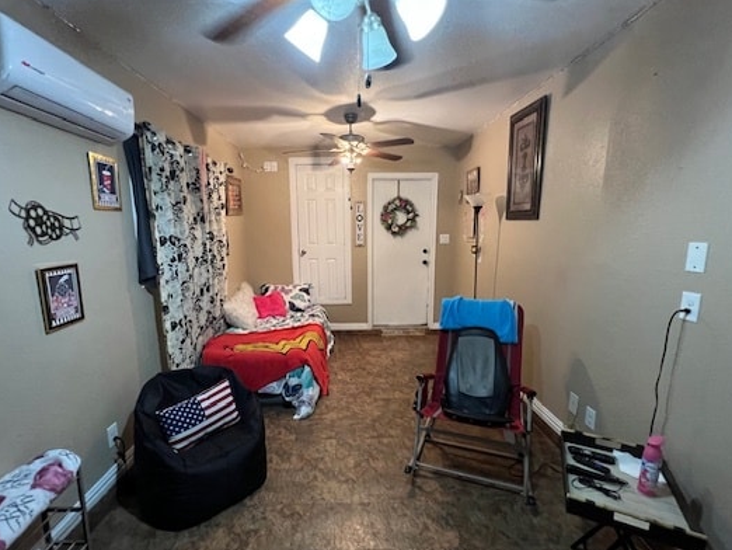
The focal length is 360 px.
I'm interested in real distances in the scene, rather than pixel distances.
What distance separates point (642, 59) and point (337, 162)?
10.4 ft

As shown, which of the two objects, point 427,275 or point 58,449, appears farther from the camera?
point 427,275

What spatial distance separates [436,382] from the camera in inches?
90.9

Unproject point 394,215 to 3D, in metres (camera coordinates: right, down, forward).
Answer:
(0.34, -0.74, 4.62)

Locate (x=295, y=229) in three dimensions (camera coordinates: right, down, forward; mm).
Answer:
(-910, -565, 4559)

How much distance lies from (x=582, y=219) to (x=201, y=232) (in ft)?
8.67

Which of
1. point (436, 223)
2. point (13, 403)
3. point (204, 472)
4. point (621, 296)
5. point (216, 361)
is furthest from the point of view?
point (436, 223)

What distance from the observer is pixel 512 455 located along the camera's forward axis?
2.21 meters

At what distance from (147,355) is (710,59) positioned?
122 inches

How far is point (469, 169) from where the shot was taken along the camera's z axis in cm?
417

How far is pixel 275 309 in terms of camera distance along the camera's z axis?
377cm

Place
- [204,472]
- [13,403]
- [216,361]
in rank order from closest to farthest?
[13,403] < [204,472] < [216,361]

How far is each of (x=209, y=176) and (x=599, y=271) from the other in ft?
9.54

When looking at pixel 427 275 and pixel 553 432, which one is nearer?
pixel 553 432

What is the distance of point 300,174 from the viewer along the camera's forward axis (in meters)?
4.48

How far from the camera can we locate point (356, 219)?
182 inches

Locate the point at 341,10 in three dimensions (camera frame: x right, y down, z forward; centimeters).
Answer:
(-8, -85, 121)

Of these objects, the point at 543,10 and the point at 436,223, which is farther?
the point at 436,223

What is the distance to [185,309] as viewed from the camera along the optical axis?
2.50 metres

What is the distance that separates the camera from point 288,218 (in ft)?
14.9

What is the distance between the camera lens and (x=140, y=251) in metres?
2.15

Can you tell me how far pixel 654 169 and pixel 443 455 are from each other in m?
1.86

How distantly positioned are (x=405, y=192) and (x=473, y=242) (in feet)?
3.68
